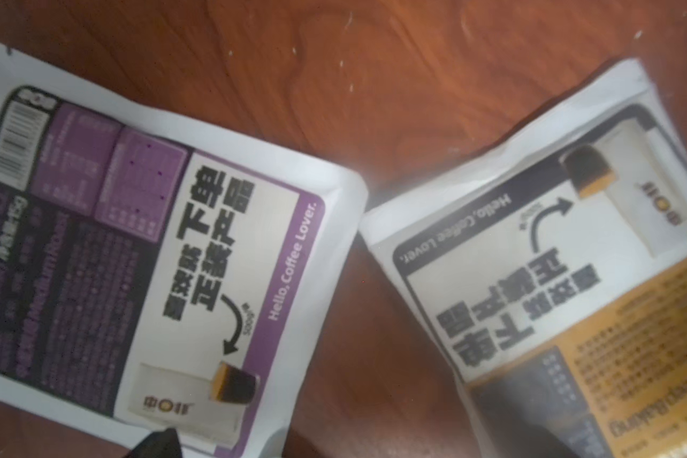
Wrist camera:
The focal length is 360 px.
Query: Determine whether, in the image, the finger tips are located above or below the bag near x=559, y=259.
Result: below
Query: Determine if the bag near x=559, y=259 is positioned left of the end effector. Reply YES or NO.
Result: NO
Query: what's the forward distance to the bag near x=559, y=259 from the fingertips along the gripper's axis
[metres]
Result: roughly 0.028 metres
